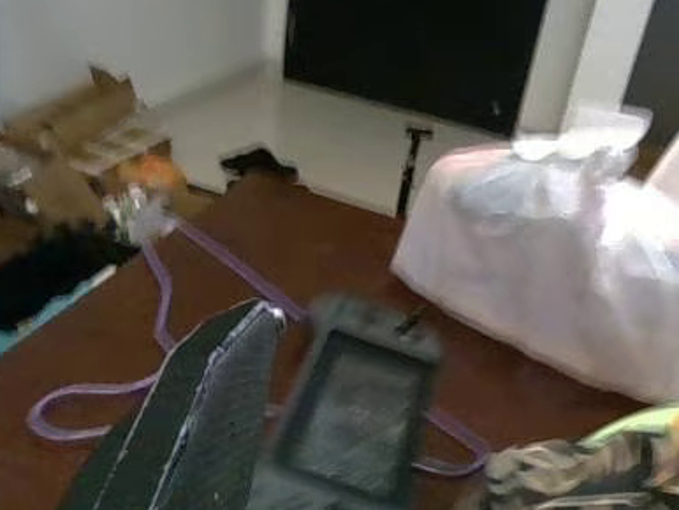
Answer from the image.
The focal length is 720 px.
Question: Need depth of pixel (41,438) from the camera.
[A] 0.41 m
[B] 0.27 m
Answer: A

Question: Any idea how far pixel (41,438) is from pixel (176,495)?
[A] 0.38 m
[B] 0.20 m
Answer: A

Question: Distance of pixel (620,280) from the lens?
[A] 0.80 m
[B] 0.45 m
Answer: B

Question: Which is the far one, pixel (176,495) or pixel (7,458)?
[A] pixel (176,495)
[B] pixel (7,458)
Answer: B

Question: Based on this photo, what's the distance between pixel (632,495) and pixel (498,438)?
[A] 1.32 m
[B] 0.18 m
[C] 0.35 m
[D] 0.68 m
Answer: B

